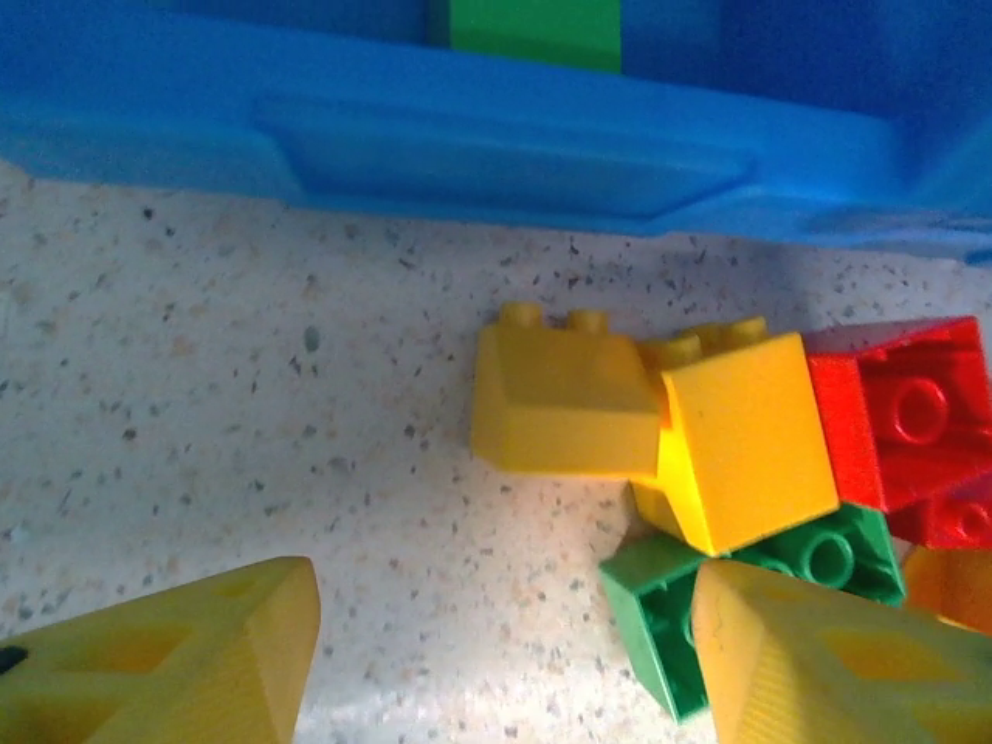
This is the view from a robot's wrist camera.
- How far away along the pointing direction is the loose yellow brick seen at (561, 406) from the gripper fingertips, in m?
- Roughly 0.030 m ahead of the tips.
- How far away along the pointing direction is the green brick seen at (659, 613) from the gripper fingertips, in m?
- Roughly 0.024 m ahead of the tips.
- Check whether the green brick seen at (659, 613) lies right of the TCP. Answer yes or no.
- yes
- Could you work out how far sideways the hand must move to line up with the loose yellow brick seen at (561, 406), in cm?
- 1.0 cm to the right to line up with the loose yellow brick seen at (561, 406).
